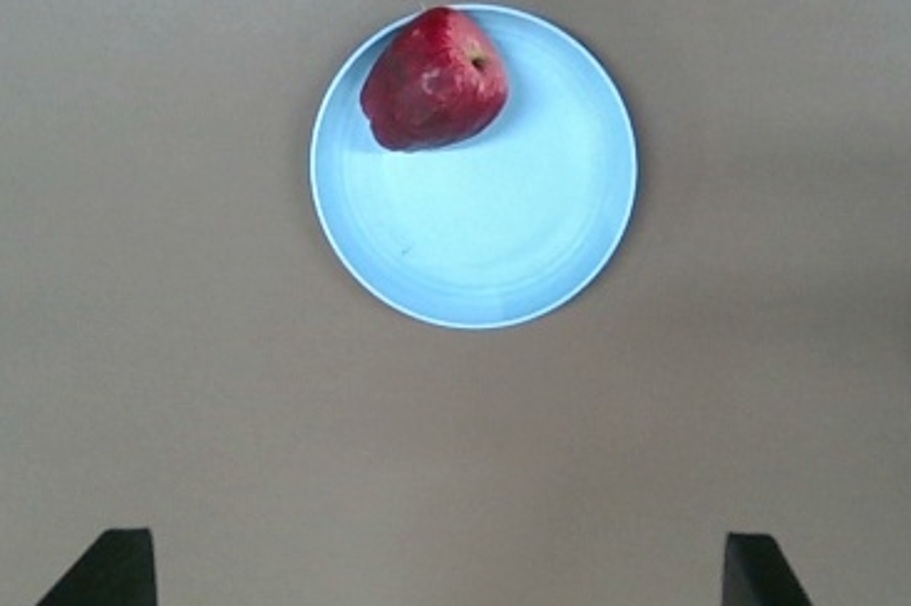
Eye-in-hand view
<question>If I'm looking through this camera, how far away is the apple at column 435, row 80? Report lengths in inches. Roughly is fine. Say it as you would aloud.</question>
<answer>twenty inches</answer>
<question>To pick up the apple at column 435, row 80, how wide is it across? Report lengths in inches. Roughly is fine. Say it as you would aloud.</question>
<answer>three inches</answer>
